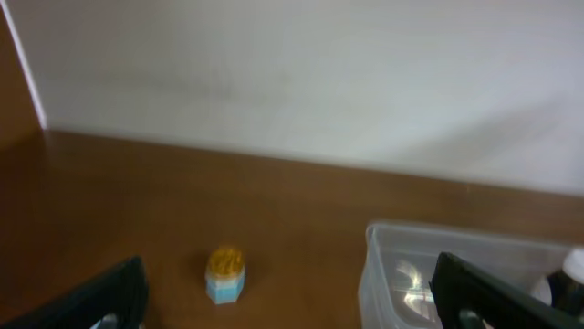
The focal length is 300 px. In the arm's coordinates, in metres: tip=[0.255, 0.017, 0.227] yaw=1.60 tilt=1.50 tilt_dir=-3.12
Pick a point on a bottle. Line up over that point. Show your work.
Bottle: at (558, 291)
Where the gripper would land: below the picture
Offset right in the picture: about 0.307 m
Offset up in the picture: about 0.140 m
Picture right, in the arm's axes = (cos(yaw), sin(yaw)) = (cos(1.60), sin(1.60)) = (-0.029, 1.000)
Picture up, in the arm's axes = (-sin(yaw), cos(yaw)) = (-1.000, -0.029)
Move = offset right * picture right + offset up * picture up = 0.307 * (-0.029, 1.000) + 0.140 * (-1.000, -0.029) = (-0.149, 0.303) m
Target = tip + move = (0.255, 0.017) + (-0.149, 0.303) = (0.106, 0.320) m
Length of the move = sqrt((-0.149)^2 + 0.303^2) = 0.338 m
Lined up already (within 0.02 m)? 0.338 >= 0.02, so no
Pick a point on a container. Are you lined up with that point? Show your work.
Container: at (406, 245)
Where the gripper would land: below the picture
Offset right in the picture: about 0.153 m
Offset up in the picture: about 0.186 m
Picture right, in the arm's axes = (cos(yaw), sin(yaw)) = (cos(1.60), sin(1.60)) = (-0.029, 1.000)
Picture up, in the arm's axes = (-sin(yaw), cos(yaw)) = (-1.000, -0.029)
Move = offset right * picture right + offset up * picture up = 0.153 * (-0.029, 1.000) + 0.186 * (-1.000, -0.029) = (-0.190, 0.148) m
Target = tip + move = (0.255, 0.017) + (-0.190, 0.148) = (0.065, 0.165) m
Length of the move = sqrt((-0.190)^2 + 0.148^2) = 0.241 m
Lined up (within 0.02 m)? 0.241 >= 0.02, so no
